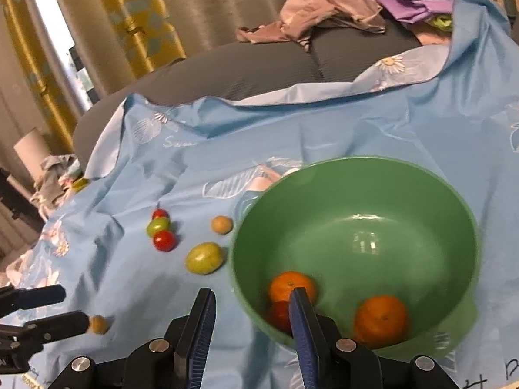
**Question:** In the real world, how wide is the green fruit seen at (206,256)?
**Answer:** I'd put it at 0.048 m.

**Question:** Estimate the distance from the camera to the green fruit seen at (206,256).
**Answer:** The depth is 0.301 m.

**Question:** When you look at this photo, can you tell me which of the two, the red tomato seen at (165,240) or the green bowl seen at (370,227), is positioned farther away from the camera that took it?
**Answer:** The red tomato is further.

